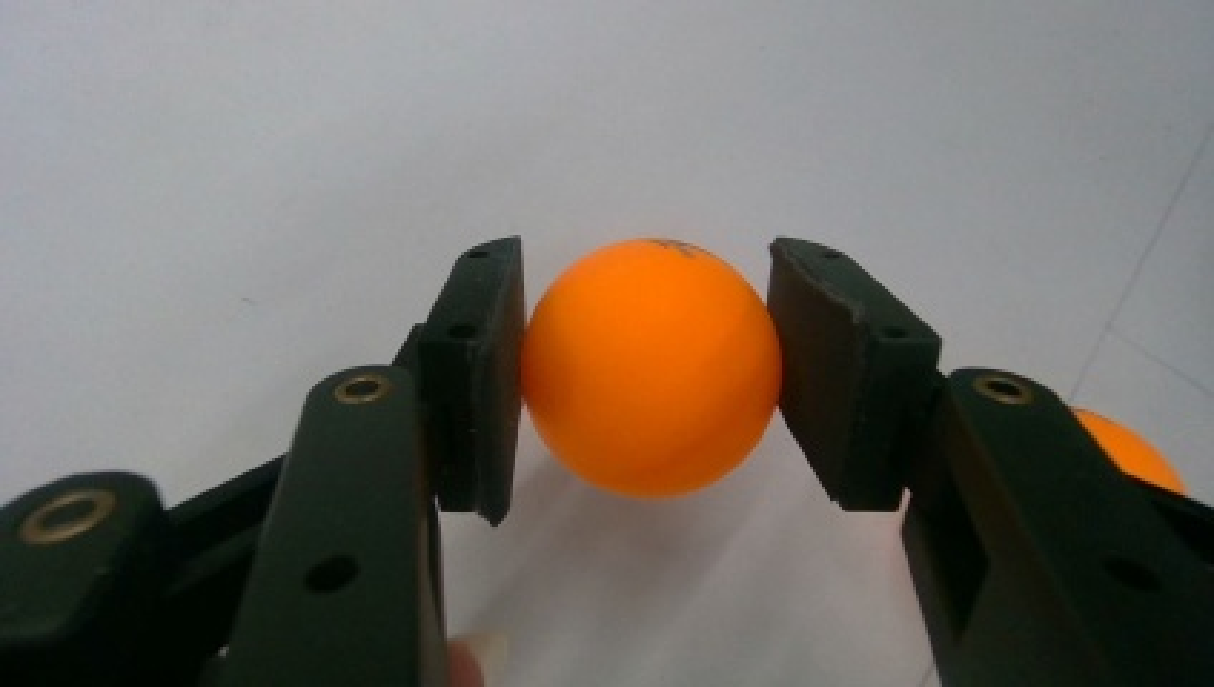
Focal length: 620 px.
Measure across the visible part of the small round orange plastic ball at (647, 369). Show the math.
Real size ≈ 4.0 cm
Endpoints: (522, 369), (780, 369)
Size in the image = 780 - 522 = 258 px
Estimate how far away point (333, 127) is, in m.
0.17
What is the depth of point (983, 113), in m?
0.20
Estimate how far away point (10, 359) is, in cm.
13.0
